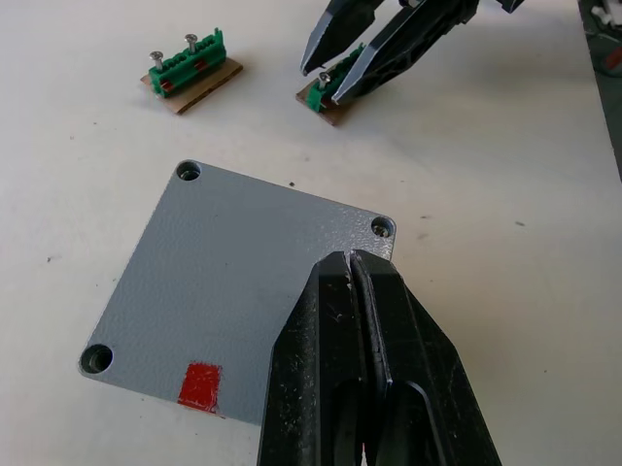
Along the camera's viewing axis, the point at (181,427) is 5.5 inches out.
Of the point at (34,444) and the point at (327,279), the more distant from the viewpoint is the point at (34,444).
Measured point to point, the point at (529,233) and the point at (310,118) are 5.3 inches apart.
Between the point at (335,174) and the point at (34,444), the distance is 6.5 inches.
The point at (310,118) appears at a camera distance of 8.5 inches.
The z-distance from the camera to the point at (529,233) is 8.0 inches.
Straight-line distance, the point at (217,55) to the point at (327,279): 7.1 inches.
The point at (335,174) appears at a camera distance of 7.9 inches.
